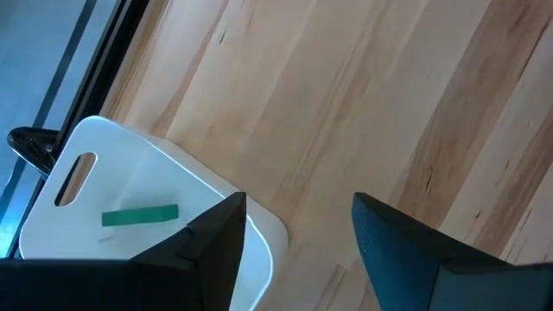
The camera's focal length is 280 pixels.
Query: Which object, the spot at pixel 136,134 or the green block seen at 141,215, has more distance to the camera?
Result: the green block seen at 141,215
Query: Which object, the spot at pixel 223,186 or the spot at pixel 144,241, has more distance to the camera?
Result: the spot at pixel 144,241
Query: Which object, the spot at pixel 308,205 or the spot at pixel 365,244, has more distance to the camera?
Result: the spot at pixel 308,205
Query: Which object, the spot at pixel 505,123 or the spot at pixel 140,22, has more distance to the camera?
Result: the spot at pixel 140,22
